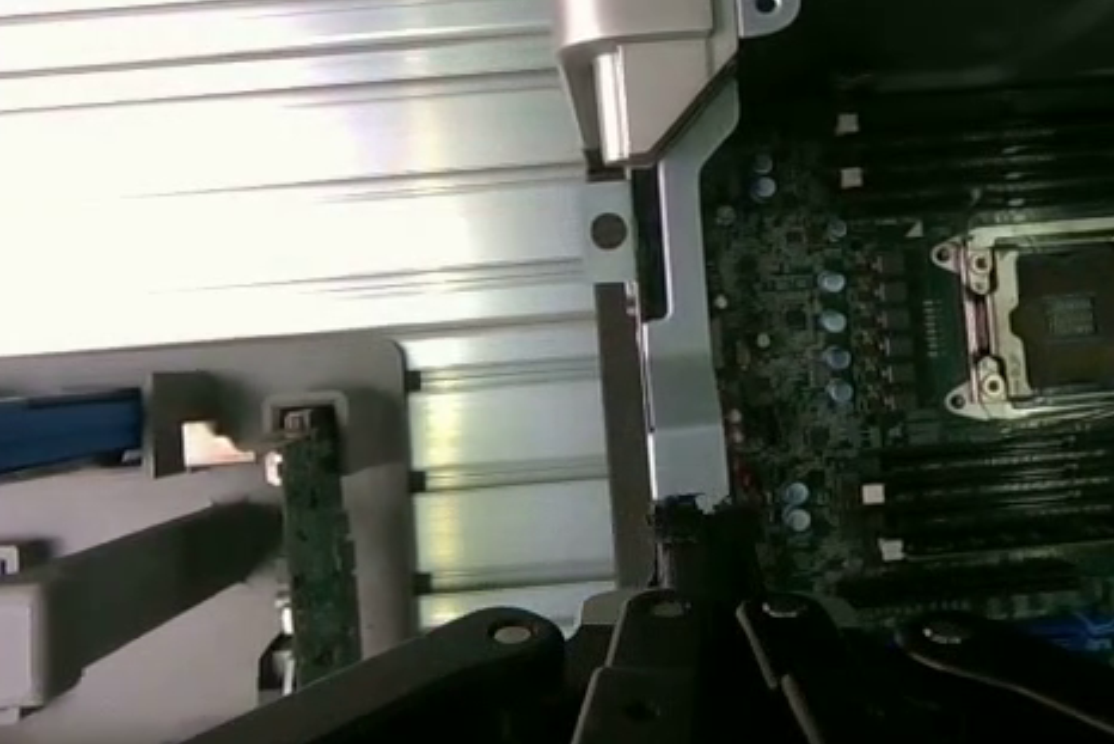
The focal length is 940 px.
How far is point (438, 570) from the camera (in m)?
0.370
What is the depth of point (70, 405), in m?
0.295
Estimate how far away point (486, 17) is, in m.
0.389
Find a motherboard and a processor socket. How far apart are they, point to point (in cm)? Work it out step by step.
Motherboard: pixel (1067, 357), depth ≈ 35.7 cm
Processor socket: pixel (1072, 302), depth ≈ 35.9 cm
Gap in the image plane ≈ 2.1 cm
Depth gap = 35.9 - 35.7 = 0.2 cm
Total distance = √(gap in the image plane² + depth gap²) = √(2.1² + 0.2²) = 2.1 cm
